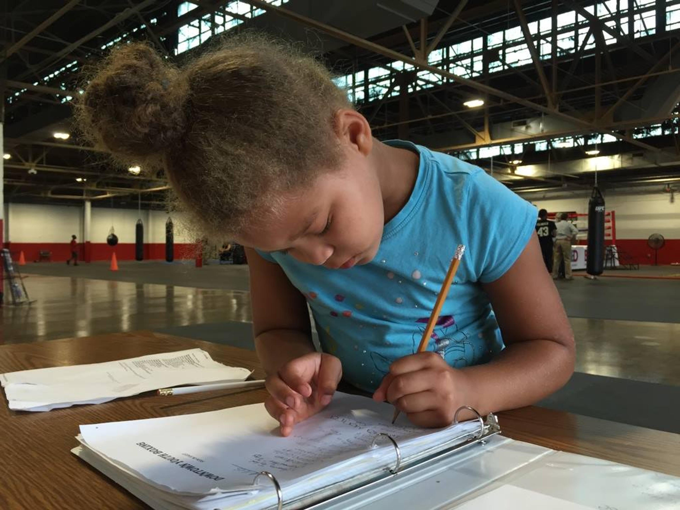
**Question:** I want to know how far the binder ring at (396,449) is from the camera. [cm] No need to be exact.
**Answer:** 57

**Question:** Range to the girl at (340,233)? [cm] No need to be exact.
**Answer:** 68

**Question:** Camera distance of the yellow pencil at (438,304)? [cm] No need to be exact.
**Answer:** 67

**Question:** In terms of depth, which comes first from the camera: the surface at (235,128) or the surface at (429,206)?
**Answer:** surface at (235,128)

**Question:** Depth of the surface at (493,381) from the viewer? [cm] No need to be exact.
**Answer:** 71

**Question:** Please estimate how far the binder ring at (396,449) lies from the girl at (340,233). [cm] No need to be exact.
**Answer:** 20

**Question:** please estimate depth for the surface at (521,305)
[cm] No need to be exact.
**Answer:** 78

